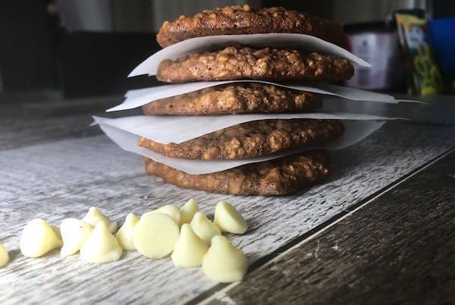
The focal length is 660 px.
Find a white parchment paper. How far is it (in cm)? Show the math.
Position in the image: (189, 87)
Opposite edges: (107, 110), (416, 101)
Span in pixels = √((416 - 107)² + (110 - 101)²) = 309 px
Actual span ≈ 12.0 cm
Distance = focal length × actual span / span in pixels = 660 × 12.0 / 309 = 25.6 cm
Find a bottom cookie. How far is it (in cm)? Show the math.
Position in the image: (252, 175)
Opposite edges: (146, 172), (327, 171)
Span in pixels = √((327 - 146)² + (172 - 171)²) = 181 px
Actual span ≈ 6.4 cm
Distance = focal length × actual span / span in pixels = 660 × 6.4 / 181 = 23.3 cm
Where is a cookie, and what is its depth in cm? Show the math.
Position in the image: (250, 139)
Opposite edges: (139, 145), (343, 128)
Span in pixels = √((343 - 139)² + (145 - 128)²) = 205 px
Actual span ≈ 7.2 cm
Distance = focal length × actual span / span in pixels = 660 × 7.2 / 205 = 23.2 cm
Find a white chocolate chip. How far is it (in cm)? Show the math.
Position in the image: (155, 235)
Opposite edges: (139, 252), (171, 218)
Span in pixels = √((171 - 139)² + (252 - 218)²) = 47 px
Actual span ≈ 1.3 cm
Distance = focal length × actual span / span in pixels = 660 × 1.3 / 47 = 18.3 cm
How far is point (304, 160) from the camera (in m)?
0.241
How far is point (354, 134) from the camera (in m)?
0.280
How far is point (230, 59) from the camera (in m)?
0.230
